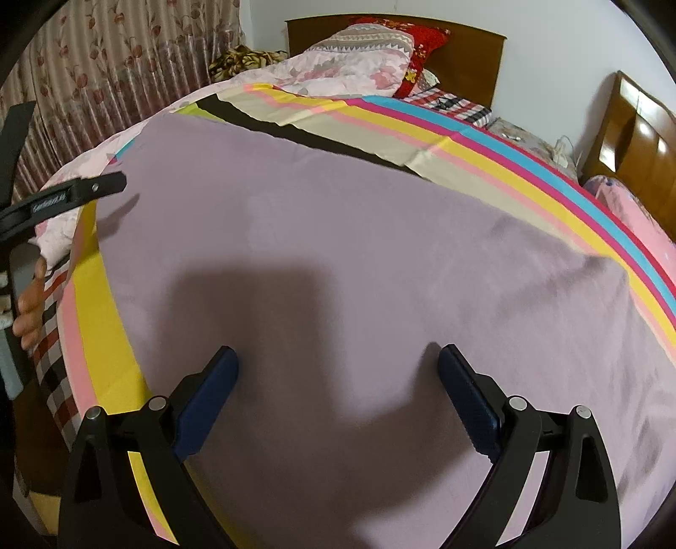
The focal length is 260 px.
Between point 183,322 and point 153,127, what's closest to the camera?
Point 183,322.
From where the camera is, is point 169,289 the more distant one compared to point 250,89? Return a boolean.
False
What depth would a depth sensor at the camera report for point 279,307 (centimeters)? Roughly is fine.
Approximately 13 cm.
